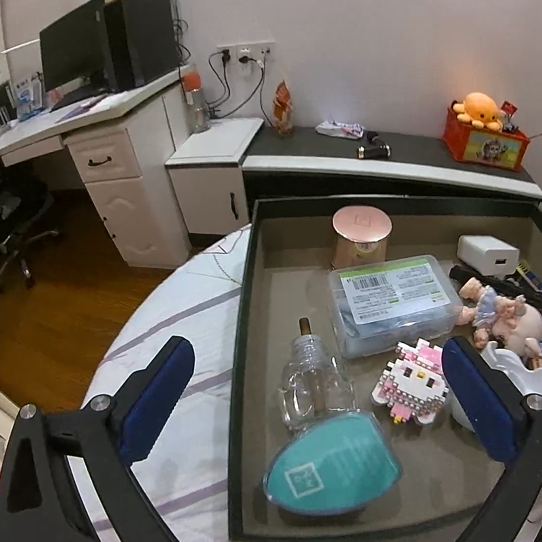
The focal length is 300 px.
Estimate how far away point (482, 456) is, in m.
0.142
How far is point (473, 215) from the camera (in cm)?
25.6
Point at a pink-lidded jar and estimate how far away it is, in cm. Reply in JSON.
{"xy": [364, 229], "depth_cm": 21.9}
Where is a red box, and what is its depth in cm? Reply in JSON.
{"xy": [486, 147], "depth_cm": 99.2}
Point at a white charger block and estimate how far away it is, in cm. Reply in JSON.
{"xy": [489, 255], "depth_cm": 21.9}
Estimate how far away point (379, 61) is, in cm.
100.6
